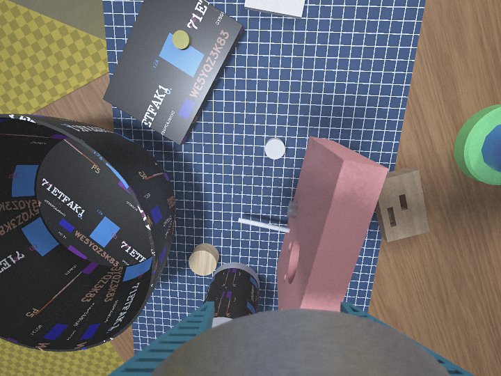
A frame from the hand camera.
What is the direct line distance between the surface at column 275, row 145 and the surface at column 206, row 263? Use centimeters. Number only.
18

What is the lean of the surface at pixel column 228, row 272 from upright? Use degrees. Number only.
0

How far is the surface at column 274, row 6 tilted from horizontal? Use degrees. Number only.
0

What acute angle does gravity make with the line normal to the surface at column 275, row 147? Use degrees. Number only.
0

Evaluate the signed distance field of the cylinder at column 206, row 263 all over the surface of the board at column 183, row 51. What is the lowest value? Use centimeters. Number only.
14

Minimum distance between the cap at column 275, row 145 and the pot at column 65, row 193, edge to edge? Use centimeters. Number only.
12

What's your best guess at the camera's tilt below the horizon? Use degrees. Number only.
74

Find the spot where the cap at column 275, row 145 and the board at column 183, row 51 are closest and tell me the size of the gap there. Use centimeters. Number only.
9

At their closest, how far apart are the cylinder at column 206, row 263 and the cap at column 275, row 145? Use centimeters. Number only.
15

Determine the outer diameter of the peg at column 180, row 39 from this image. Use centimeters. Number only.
2

